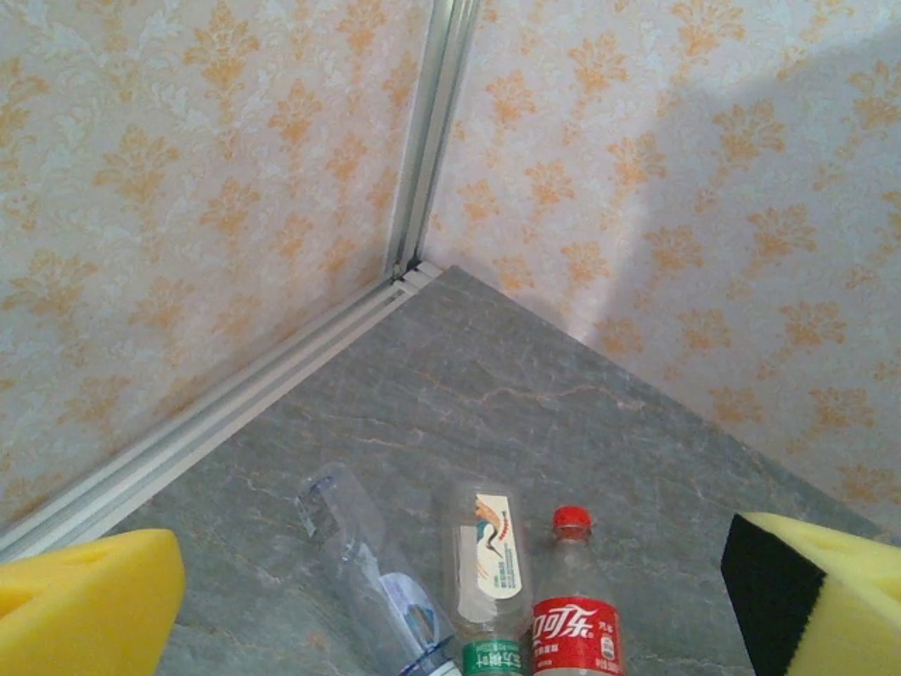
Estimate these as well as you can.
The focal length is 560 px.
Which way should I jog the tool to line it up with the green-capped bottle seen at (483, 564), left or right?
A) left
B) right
B
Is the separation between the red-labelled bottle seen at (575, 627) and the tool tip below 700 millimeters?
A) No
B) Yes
B
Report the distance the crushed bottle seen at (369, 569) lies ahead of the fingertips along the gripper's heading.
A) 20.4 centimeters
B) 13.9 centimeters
A
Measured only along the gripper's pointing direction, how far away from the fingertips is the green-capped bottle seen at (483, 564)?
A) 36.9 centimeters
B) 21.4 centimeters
B
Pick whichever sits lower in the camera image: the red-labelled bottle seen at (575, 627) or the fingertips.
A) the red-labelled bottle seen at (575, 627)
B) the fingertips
A
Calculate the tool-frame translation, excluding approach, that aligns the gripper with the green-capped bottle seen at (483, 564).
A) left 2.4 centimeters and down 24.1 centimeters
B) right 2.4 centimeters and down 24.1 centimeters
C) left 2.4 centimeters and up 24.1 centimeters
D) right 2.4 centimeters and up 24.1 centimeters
B
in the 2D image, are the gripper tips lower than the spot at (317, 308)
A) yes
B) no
A
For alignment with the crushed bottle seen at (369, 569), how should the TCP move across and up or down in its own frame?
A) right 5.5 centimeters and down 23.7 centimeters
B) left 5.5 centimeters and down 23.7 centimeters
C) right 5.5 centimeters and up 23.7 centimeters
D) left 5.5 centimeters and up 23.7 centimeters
B
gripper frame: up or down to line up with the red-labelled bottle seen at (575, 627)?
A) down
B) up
A
